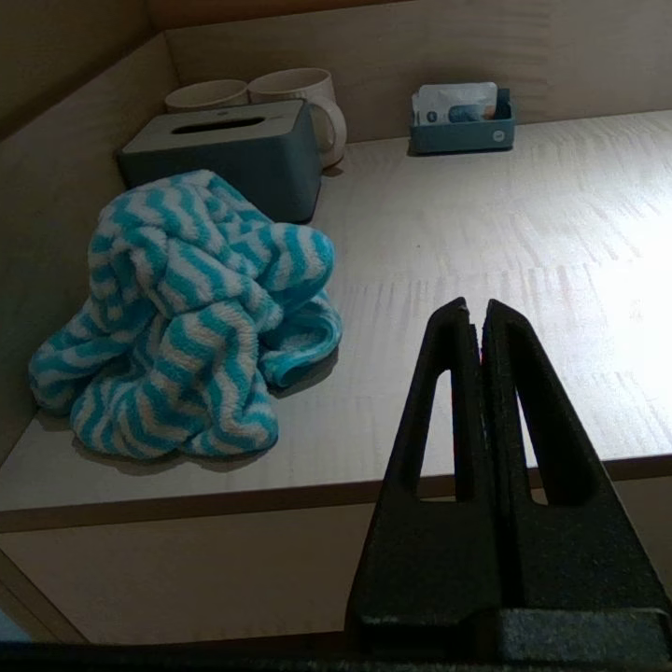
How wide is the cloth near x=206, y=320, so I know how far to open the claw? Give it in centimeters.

Just about 13 centimeters.

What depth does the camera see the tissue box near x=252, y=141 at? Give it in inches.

That's 20 inches.

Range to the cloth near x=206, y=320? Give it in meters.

Somewhere near 0.34 meters.

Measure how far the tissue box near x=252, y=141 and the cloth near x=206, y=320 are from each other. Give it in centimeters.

My estimate is 24 centimeters.

